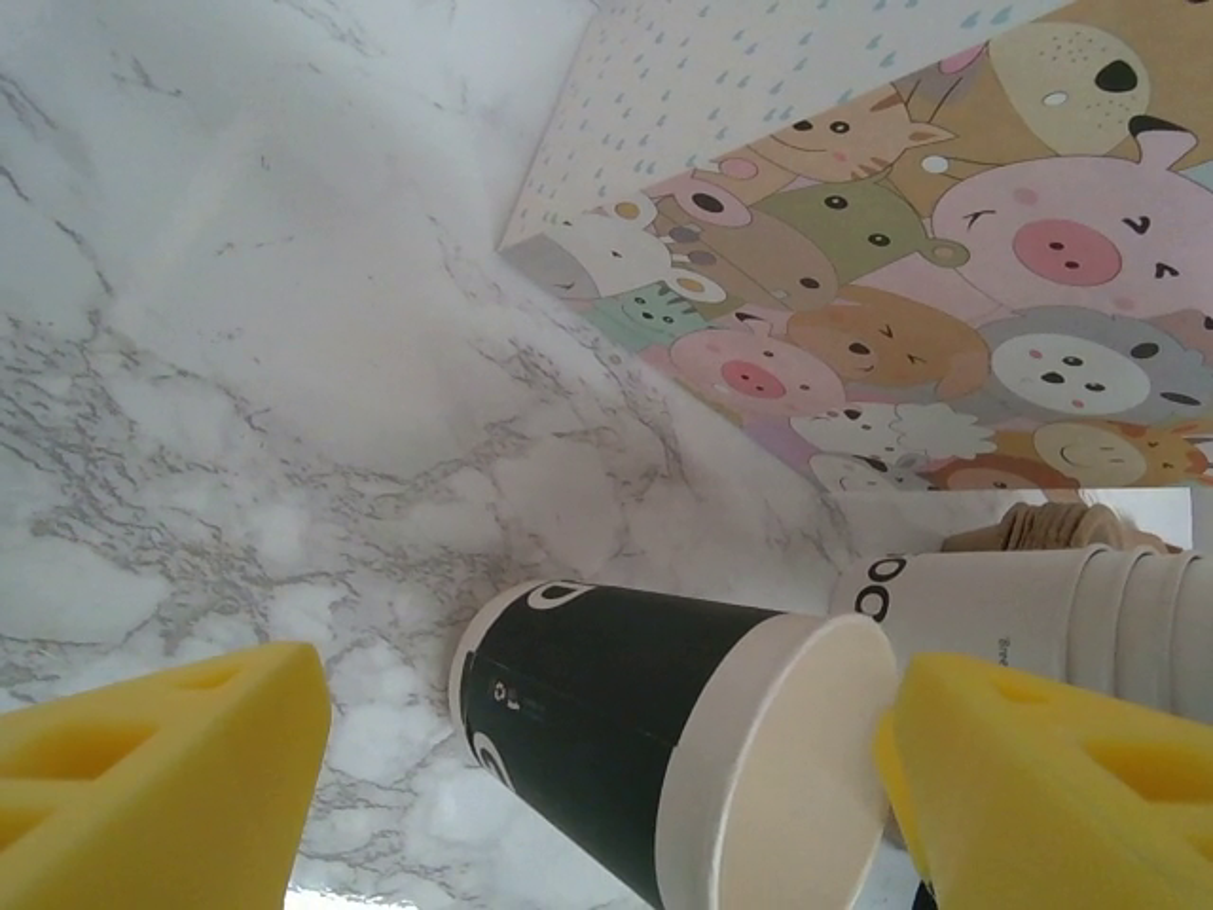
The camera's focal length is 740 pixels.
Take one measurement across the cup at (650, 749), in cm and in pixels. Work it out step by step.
Actual size: about 12.1 cm
Endpoints: (458, 726), (875, 776)
Size in pixels = sqrt((875 - 458)^2 + (776 - 726)^2) = 420 px
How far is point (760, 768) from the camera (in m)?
0.149
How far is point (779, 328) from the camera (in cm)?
24.2
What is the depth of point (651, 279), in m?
0.237
